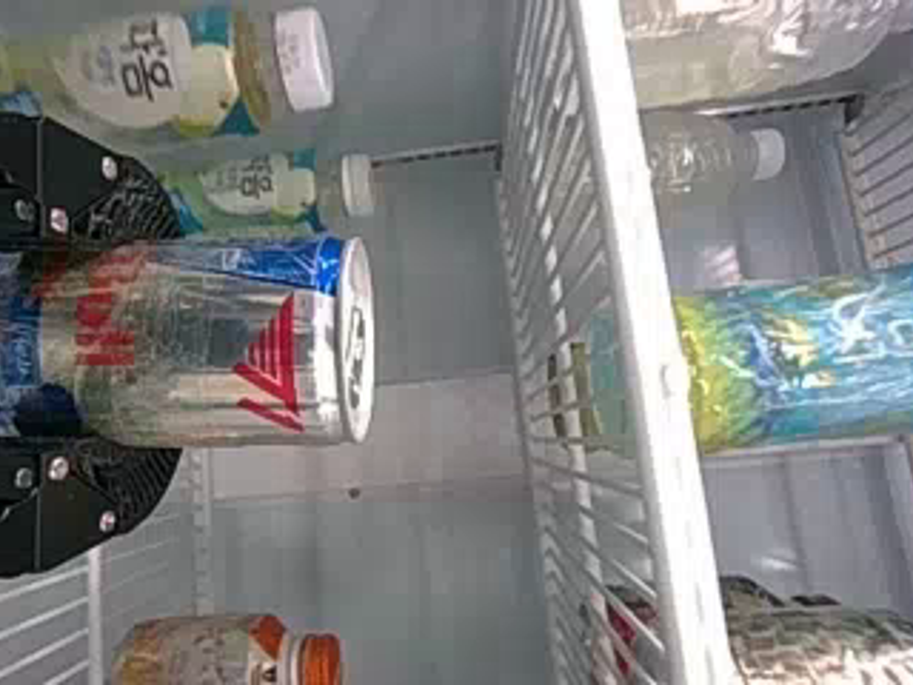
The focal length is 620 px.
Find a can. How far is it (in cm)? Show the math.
Location: (144, 343)
Edge pixels: (118, 250), (121, 444)
Size in pixels = √((121 − 118)² + (444 − 250)²) = 194 px
Physical size ≈ 4.5 cm
Depth = focal length × physical size ÷ size in pixels = 620 × 4.5 ÷ 194 = 14.4 cm
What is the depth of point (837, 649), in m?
0.21
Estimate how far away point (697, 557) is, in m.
0.17
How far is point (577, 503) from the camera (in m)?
0.32
